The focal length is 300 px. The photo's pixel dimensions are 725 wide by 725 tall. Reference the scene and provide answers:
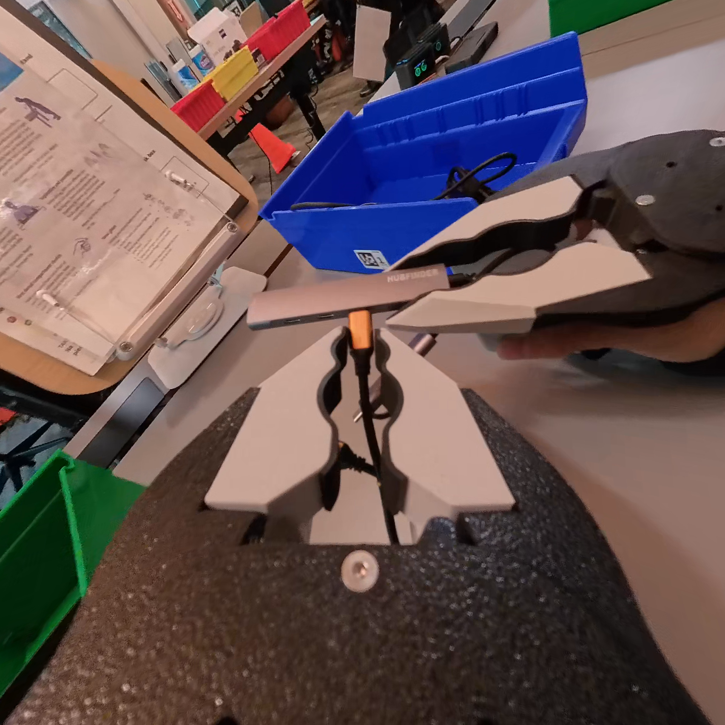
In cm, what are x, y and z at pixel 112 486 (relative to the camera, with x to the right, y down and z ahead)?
(-24.4, 12.1, 29.6)

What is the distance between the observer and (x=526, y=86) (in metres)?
0.300

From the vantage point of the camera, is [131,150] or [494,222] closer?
[494,222]

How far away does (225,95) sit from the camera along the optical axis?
1.520m

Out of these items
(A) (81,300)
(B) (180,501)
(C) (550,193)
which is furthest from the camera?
(A) (81,300)

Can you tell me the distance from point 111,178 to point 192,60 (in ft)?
7.391

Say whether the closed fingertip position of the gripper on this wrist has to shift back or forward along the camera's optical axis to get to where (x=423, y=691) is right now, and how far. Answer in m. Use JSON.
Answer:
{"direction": "back", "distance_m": 0.114}

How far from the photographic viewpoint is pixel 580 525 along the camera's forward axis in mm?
60

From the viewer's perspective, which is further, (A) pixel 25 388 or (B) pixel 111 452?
(A) pixel 25 388

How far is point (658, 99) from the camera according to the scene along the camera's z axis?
319 millimetres

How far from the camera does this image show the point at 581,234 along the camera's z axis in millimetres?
157

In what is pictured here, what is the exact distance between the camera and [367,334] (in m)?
0.144

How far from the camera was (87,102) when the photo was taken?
0.337 m

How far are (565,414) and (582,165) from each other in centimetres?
14.7

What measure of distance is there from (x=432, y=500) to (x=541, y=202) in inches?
5.85

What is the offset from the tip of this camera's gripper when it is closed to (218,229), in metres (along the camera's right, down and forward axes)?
(-0.185, -0.158, 0.239)

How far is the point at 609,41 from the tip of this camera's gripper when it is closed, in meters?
0.610

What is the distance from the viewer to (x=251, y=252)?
0.580m

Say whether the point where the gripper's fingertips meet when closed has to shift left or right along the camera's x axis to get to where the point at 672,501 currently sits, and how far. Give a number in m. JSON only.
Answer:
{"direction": "right", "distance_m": 0.166}

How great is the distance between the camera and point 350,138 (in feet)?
1.440

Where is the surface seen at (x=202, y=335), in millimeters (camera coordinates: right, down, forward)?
(-256, -43, 487)

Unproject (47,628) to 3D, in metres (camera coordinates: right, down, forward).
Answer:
(-0.326, 0.275, 0.315)

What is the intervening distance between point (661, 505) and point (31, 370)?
0.526 m

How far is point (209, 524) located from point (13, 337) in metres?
0.408

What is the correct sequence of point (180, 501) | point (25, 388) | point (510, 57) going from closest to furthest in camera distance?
point (180, 501), point (510, 57), point (25, 388)

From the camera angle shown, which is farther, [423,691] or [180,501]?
[180,501]

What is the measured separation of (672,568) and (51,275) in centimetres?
54.4
